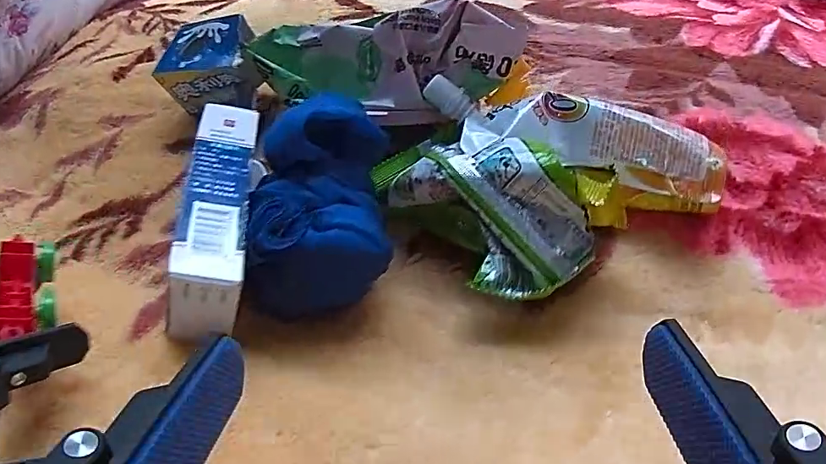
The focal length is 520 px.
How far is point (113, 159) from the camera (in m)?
0.327
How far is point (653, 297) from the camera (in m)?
0.228
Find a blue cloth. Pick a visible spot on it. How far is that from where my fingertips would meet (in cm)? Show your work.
Where the fingertips would meet: at (448, 335), depth ~ 12.9 cm
Blue cloth: at (319, 244), depth ~ 20.2 cm
Ahead = object depth - fingertip depth = 20.2 - 12.9 = 7.3 cm
Right of the fingertips ~ -5.1 cm
Down from the fingertips ~ -1.6 cm
Straight-line distance = sqrt(ahead**2 + right**2 + down**2) = sqrt(7.3**2 + (-5.1)**2 + (-1.6)**2) = 9.0 cm
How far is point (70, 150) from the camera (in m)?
0.341
